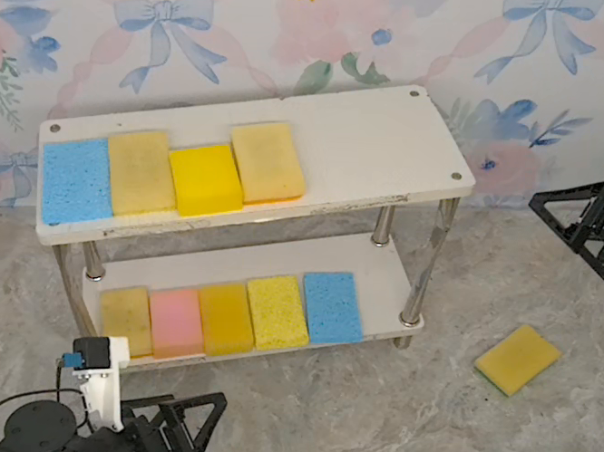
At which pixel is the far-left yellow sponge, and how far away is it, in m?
(227, 325), 0.970 m
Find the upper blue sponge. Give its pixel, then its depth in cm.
(331, 297), 101.5 cm
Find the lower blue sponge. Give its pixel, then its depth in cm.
(76, 174), 76.6 cm
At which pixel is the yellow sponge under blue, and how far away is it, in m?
(142, 161), 0.772 m
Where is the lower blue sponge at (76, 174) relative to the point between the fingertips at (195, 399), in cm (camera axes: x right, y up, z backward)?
-13.8, 24.7, -4.4
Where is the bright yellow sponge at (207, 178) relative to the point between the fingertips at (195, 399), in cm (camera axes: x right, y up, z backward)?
1.1, 23.9, -2.6
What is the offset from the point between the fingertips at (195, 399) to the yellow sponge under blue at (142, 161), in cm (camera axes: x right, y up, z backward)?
-6.4, 26.2, -5.0
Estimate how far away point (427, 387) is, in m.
1.013
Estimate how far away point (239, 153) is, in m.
0.781
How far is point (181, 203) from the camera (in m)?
0.738
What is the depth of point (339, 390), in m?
1.003
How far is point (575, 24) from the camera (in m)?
0.990
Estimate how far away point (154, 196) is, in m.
0.738
